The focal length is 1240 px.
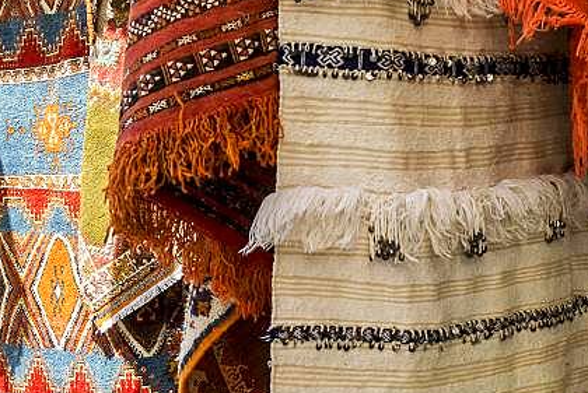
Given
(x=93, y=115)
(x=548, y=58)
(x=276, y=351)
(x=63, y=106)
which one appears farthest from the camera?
(x=63, y=106)

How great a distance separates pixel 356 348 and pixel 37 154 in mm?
2950

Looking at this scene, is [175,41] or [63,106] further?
[63,106]

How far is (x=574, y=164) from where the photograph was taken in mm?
1684

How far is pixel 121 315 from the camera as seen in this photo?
242 centimetres

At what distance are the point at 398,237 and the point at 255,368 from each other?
455 millimetres

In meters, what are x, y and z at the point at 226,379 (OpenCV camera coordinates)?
(-0.10, 0.26, 1.78)

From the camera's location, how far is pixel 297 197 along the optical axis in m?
1.38

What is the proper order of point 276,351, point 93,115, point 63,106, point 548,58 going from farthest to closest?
point 63,106 → point 93,115 → point 548,58 → point 276,351

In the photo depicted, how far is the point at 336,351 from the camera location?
142cm

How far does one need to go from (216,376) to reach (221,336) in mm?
80

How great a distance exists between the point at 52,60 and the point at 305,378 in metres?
2.91

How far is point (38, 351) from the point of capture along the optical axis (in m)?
4.40

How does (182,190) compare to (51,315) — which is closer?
(182,190)

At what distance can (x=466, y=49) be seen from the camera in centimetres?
157

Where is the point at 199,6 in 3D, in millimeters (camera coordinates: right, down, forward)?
(-111, -223, 1448)

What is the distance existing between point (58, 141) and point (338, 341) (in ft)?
9.34

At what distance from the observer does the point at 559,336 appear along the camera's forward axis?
5.49 feet

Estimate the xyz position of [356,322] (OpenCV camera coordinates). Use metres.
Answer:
(0.07, 0.14, 1.43)

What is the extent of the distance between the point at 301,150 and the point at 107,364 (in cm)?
285

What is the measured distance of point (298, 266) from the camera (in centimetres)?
141

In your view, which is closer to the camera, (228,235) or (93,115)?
(228,235)

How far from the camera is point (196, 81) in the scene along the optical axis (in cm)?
143
